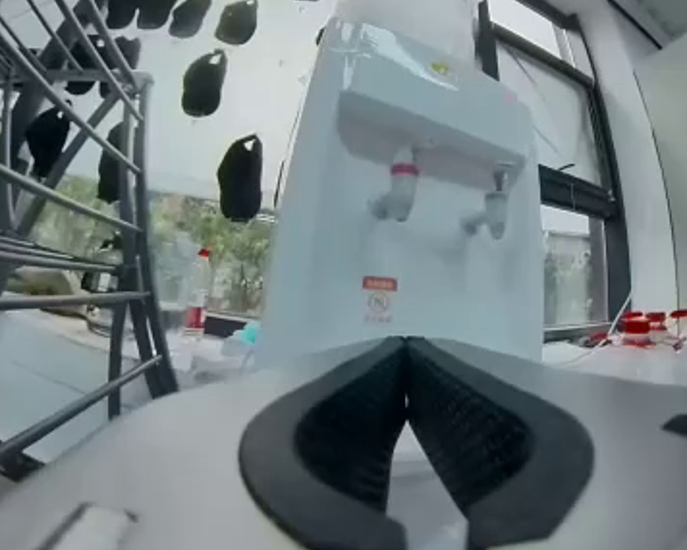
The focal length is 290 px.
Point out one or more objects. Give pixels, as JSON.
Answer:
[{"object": "dispenser", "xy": [421, 207]}]

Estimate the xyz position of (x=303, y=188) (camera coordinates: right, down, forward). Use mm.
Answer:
(-32, -65, 218)

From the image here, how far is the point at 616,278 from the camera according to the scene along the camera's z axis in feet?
3.696

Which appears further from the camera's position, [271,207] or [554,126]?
[554,126]

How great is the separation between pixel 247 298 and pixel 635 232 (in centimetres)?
172.5

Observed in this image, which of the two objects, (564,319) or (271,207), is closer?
(271,207)

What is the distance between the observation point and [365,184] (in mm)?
262

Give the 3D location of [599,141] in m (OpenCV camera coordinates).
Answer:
(1.394, -0.659, 1.099)

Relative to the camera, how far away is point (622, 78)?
35.85 inches

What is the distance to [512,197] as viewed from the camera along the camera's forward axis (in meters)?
0.298

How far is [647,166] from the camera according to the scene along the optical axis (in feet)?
2.933

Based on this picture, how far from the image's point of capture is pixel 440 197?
0.286 metres

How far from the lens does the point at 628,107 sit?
926 mm

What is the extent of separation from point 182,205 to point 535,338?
0.905 meters

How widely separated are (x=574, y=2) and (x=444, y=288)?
2.406 m

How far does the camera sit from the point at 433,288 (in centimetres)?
28.1

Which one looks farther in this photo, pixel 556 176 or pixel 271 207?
pixel 556 176

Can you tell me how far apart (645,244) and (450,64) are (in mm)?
1505
